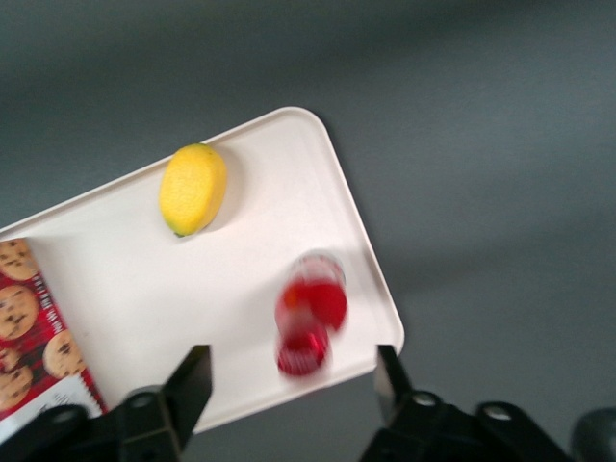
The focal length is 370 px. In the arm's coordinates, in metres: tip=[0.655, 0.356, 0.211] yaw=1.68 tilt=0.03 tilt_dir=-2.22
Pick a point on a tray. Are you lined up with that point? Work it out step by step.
Tray: at (126, 308)
Where the gripper would land: (303, 281)
Gap right in the picture: about -0.181 m
Gap up in the picture: about -0.045 m
Picture right, in the arm's axes = (cos(yaw), sin(yaw)) = (cos(1.68), sin(1.68)) = (-0.109, 0.994)
Picture up, in the arm's axes = (-sin(yaw), cos(yaw)) = (-0.994, -0.109)
Move = gap right * picture right + gap up * picture up = -0.181 * (-0.109, 0.994) + (-0.045) * (-0.994, -0.109) = (0.064, -0.175) m
Target = tip + move = (0.655, 0.356) + (0.064, -0.175) = (0.719, 0.181) m
Distance to move = sqrt(0.064^2 + (-0.175)^2) = 0.186 m
Lined up (within 0.02 m)? 0.186 >= 0.02, so no
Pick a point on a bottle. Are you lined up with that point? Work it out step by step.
Bottle: at (308, 326)
Where the gripper would land: (303, 281)
Gap right in the picture: about 0.006 m
Gap up in the picture: about -0.012 m
Picture right, in the arm's axes = (cos(yaw), sin(yaw)) = (cos(1.68), sin(1.68)) = (-0.109, 0.994)
Picture up, in the arm's axes = (-sin(yaw), cos(yaw)) = (-0.994, -0.109)
Move = gap right * picture right + gap up * picture up = 0.006 * (-0.109, 0.994) + (-0.012) * (-0.994, -0.109) = (0.011, 0.007) m
Target = tip + move = (0.655, 0.356) + (0.011, 0.007) = (0.666, 0.363) m
Distance to move = sqrt(0.011^2 + 0.007^2) = 0.013 m
Lined up (within 0.02 m)? 0.013 < 0.02, so yes
